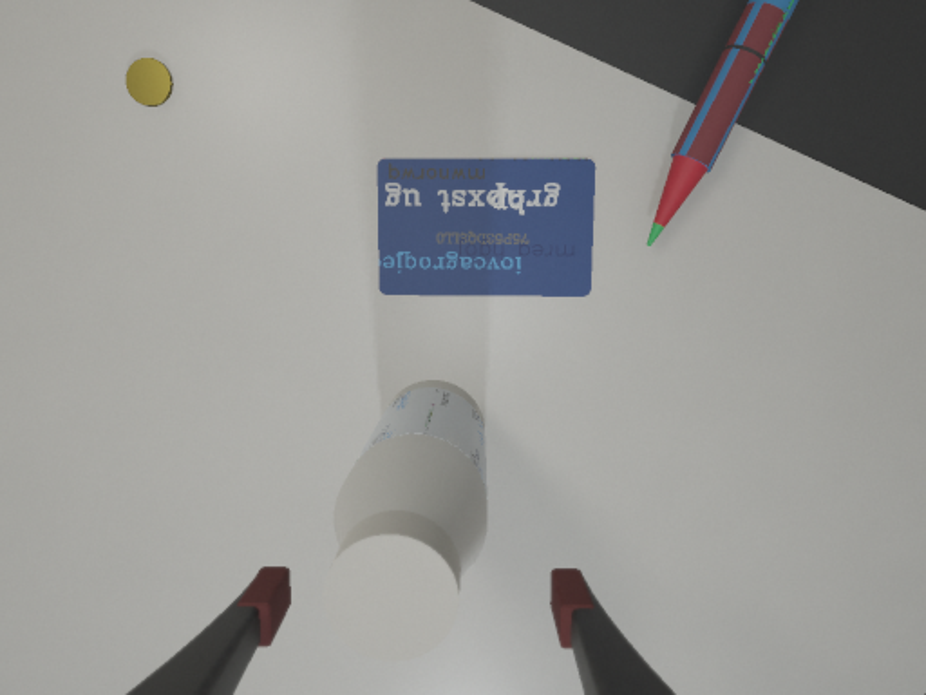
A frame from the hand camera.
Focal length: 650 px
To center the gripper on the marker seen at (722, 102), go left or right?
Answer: Right.
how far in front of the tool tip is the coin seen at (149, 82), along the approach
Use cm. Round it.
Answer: Approx. 12 centimetres.
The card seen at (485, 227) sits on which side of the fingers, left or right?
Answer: Right.
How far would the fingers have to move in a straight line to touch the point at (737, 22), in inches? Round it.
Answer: Approx. 9 inches.
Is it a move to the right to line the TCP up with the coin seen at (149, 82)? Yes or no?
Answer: No.
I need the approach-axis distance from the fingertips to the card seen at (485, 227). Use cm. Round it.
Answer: Approx. 12 centimetres.
